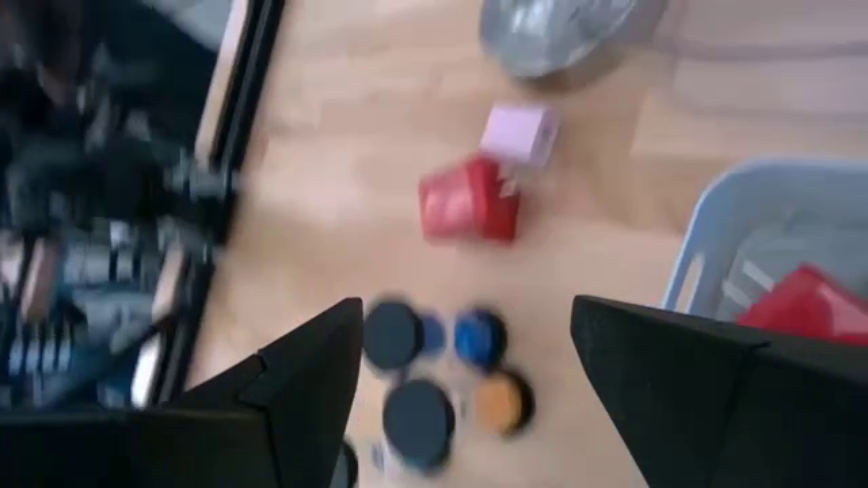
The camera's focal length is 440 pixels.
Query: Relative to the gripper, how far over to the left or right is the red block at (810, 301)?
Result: 0.156 metres to the right
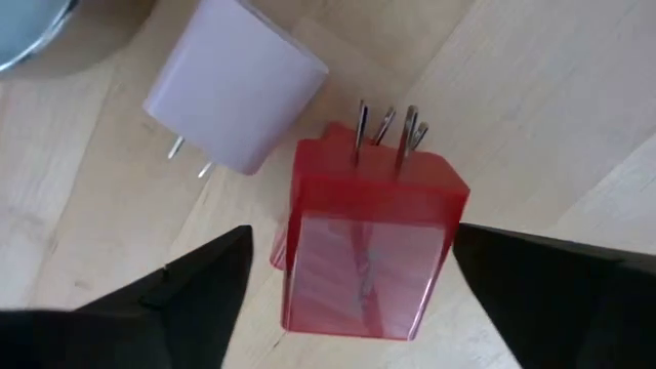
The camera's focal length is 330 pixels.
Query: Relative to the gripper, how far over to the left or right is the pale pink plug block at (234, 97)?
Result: 0.038 metres to the left
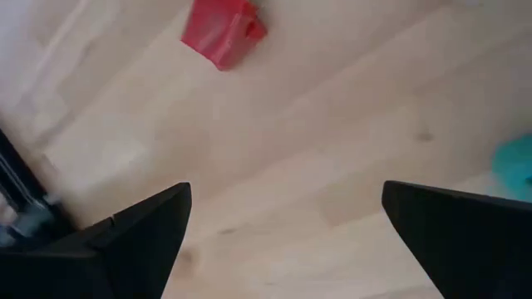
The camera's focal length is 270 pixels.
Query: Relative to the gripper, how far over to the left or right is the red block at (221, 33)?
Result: 0.047 metres to the left
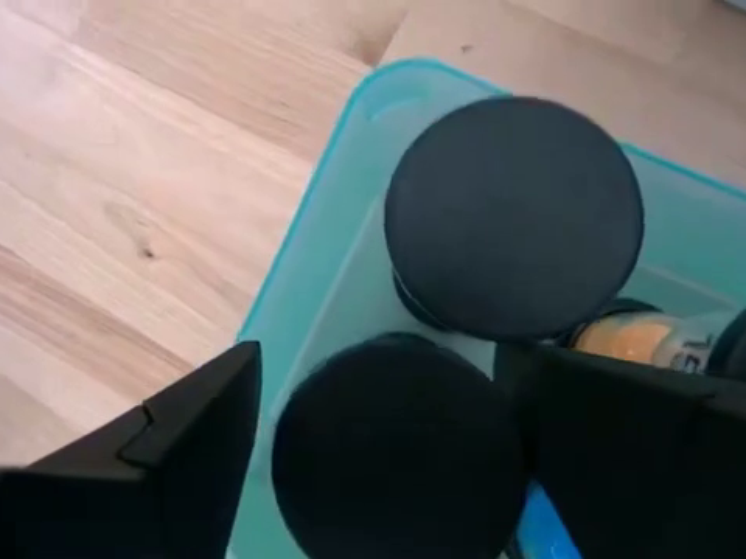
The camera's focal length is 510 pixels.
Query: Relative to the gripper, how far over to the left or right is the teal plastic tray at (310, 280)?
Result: 0.021 metres to the left
